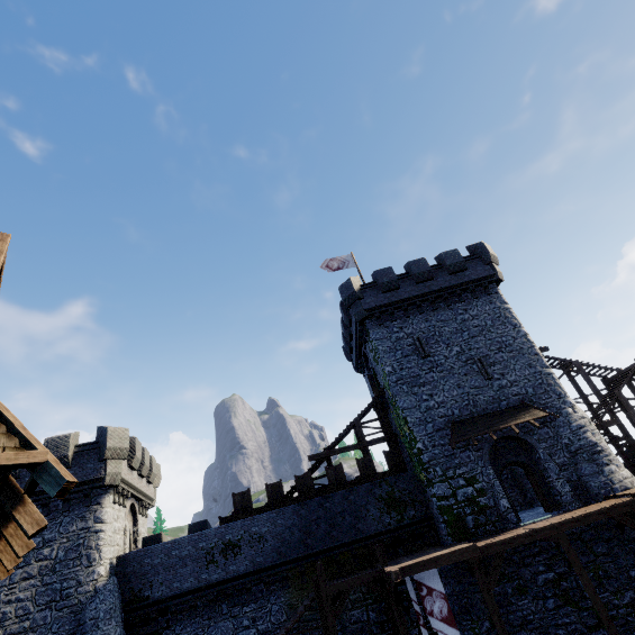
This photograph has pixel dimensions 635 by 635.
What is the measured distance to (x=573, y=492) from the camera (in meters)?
19.0

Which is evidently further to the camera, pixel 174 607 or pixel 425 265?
pixel 425 265

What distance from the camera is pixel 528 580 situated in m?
16.9

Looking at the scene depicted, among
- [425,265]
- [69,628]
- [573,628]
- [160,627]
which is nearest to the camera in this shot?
[573,628]

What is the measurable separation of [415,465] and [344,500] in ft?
15.3

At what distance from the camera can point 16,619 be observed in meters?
16.7

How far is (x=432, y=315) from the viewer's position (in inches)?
986

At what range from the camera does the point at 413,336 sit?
24355 mm

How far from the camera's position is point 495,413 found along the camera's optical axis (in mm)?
21270

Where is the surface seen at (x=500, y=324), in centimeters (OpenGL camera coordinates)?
(1232, -49, -2422)

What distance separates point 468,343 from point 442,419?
218 inches

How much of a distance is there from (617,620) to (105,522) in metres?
24.9

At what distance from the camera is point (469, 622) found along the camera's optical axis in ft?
52.2

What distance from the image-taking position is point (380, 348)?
24.2 metres

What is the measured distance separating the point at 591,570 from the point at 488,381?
32.2 ft

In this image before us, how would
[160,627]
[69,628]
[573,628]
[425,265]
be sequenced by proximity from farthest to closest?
1. [425,265]
2. [160,627]
3. [69,628]
4. [573,628]

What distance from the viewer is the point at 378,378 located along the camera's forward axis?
2623 cm

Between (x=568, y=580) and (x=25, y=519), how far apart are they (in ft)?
71.8

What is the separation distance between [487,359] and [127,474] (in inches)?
940

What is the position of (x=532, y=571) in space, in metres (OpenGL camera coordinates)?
(10.14, -11.99, -17.00)

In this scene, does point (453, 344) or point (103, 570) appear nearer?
point (103, 570)

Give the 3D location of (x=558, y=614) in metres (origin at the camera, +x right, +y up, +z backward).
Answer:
(10.69, -13.18, -16.01)

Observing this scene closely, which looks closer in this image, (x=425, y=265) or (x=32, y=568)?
(x=32, y=568)
